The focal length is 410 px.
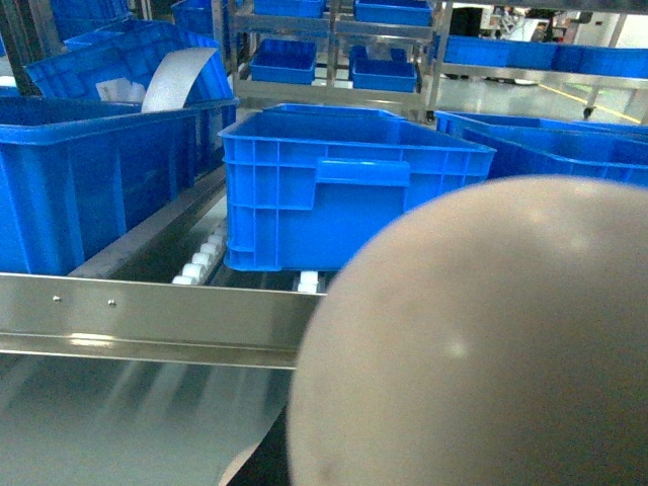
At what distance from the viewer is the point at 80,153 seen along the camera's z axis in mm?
431

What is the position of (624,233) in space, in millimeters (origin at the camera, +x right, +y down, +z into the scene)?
(45, -4, 63)

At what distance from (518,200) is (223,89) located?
1.116 m

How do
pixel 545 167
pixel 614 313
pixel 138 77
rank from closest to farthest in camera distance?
pixel 614 313
pixel 545 167
pixel 138 77

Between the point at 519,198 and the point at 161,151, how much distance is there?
0.676 m

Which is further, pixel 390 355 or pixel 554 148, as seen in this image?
pixel 554 148

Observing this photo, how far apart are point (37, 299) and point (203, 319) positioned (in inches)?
6.55

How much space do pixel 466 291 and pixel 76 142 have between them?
478mm

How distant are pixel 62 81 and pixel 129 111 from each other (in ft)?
0.528

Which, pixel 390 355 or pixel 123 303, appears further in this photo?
pixel 123 303

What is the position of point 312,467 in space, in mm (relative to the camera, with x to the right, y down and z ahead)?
(-4, 36, 69)

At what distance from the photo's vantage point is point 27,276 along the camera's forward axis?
399mm

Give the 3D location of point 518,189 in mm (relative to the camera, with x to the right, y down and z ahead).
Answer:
(33, -12, 72)

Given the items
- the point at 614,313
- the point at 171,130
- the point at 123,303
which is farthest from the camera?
the point at 171,130

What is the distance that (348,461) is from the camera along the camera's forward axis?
2.51 inches

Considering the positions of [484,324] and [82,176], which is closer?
[484,324]

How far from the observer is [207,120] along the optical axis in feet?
2.919

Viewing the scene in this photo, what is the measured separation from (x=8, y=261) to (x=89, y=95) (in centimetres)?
55.4

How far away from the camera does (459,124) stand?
0.976 metres

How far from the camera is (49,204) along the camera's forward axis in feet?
1.310

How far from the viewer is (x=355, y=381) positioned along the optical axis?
0.066 m

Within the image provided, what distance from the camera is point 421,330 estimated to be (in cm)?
6.1

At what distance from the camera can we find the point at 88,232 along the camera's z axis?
1.520 ft
